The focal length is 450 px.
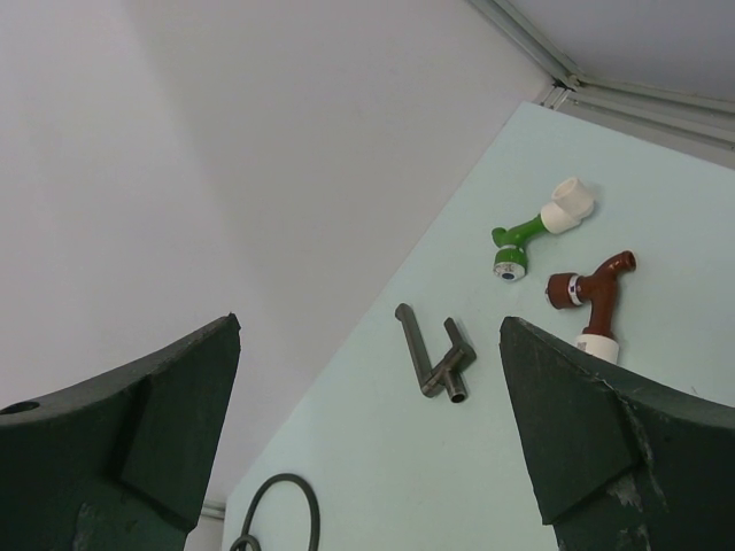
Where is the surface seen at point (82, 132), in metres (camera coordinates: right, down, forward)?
(-0.419, -0.211, 0.640)

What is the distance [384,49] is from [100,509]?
70.0cm

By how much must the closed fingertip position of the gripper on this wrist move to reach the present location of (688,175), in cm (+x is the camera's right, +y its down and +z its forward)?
(30.6, -11.7, 27.8)

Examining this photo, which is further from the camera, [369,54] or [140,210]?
[140,210]

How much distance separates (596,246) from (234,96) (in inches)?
20.87

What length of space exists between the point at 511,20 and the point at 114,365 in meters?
0.900

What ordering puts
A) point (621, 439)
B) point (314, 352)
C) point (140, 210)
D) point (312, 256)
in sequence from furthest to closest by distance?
point (314, 352), point (312, 256), point (140, 210), point (621, 439)

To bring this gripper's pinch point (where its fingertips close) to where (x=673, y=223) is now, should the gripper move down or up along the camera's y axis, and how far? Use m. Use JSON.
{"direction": "up", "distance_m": 0.069}

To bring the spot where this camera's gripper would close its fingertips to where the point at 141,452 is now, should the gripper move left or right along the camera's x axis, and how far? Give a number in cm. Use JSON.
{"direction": "left", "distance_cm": 4.6}

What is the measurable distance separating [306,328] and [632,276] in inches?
23.48

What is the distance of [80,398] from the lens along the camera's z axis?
0.085 m

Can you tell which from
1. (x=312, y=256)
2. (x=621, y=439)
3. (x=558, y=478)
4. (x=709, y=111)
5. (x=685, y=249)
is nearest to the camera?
(x=621, y=439)

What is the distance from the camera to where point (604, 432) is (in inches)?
3.21

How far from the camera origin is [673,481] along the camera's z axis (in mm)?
63

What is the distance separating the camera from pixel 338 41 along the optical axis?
2.119 ft

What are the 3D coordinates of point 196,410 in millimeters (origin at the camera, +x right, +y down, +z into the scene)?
(-46, 35, 117)

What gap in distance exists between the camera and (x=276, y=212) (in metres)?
0.754

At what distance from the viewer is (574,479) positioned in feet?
0.311

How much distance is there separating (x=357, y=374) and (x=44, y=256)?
1.811 ft

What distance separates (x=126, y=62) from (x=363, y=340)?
572 mm

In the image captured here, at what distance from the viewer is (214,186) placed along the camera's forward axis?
713 millimetres

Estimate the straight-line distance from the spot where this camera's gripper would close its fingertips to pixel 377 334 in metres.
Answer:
0.666

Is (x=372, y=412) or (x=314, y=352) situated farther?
(x=314, y=352)

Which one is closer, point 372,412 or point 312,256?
point 372,412

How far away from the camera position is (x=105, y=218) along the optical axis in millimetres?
706

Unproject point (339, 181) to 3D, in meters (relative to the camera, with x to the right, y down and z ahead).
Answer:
(-0.055, -0.161, 0.748)

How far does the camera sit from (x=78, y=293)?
758mm
